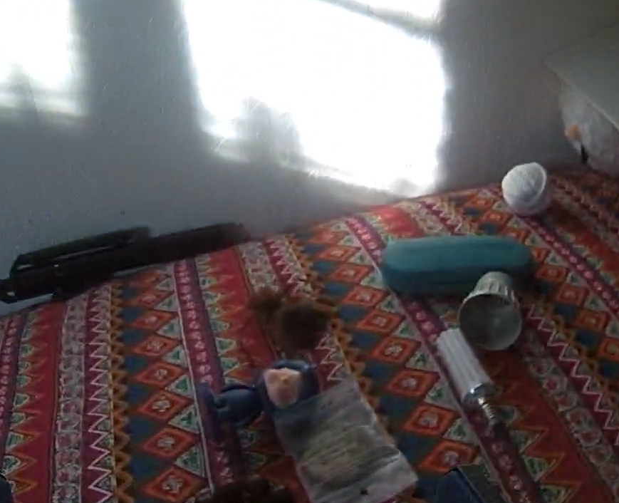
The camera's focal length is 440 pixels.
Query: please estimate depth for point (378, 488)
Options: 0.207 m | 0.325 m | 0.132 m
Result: 0.325 m
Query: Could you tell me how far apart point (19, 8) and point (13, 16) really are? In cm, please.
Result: 1.3 cm
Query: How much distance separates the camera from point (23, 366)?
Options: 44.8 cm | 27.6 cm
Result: 44.8 cm
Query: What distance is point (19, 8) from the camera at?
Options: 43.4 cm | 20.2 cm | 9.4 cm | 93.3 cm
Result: 43.4 cm
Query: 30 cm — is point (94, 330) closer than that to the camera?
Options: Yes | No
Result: No
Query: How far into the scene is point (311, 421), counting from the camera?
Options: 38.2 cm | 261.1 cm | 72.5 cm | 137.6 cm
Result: 38.2 cm
